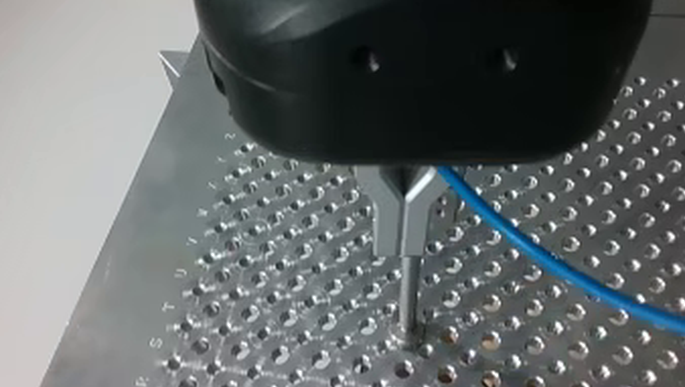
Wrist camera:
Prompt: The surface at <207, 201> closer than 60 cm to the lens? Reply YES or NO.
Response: YES

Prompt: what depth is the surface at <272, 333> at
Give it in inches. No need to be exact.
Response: 12 in

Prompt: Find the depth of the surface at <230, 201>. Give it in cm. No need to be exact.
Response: 36 cm

